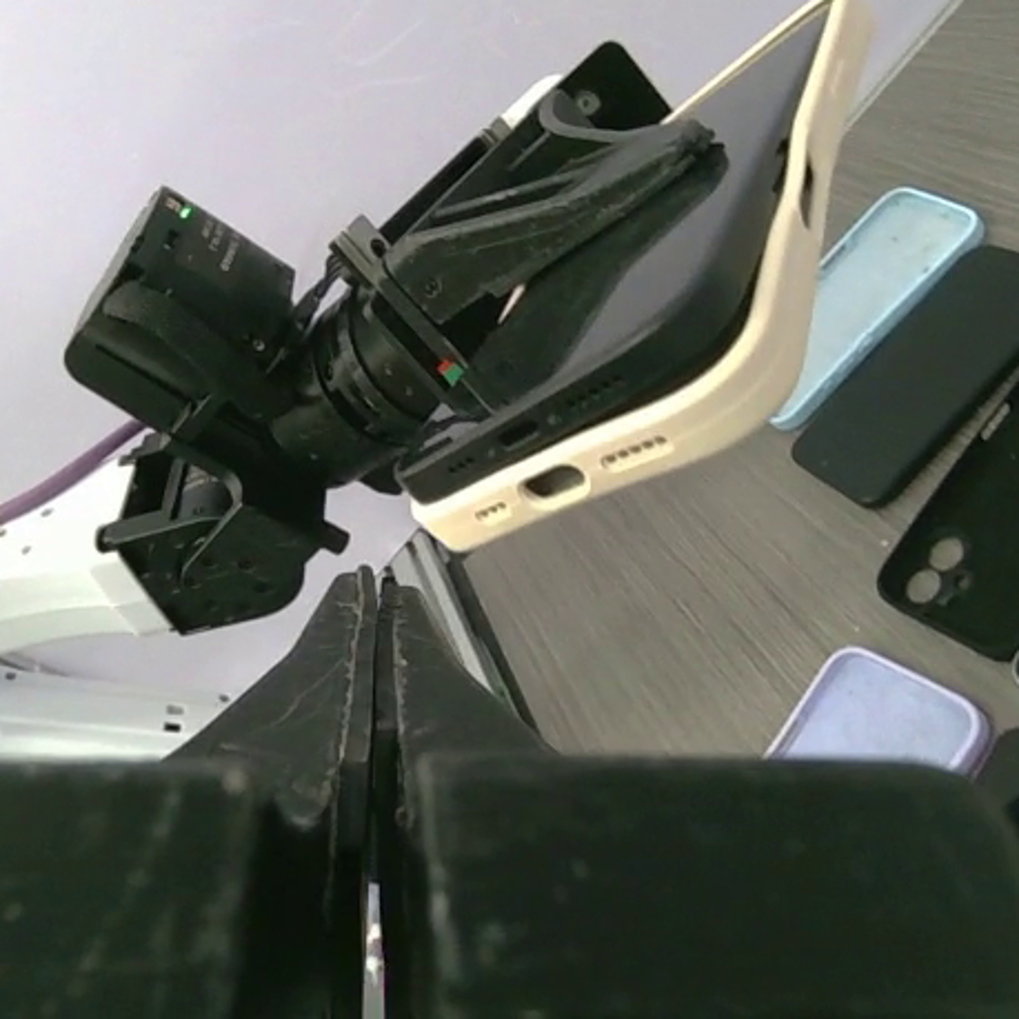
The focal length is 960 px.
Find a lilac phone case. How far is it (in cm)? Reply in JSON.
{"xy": [878, 713], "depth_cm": 41.7}
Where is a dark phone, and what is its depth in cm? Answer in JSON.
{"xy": [884, 425], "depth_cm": 48.7}
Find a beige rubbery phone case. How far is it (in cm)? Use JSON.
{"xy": [682, 429], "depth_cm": 13.9}
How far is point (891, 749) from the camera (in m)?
0.406
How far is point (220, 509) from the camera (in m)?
0.347
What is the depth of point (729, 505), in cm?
55.9
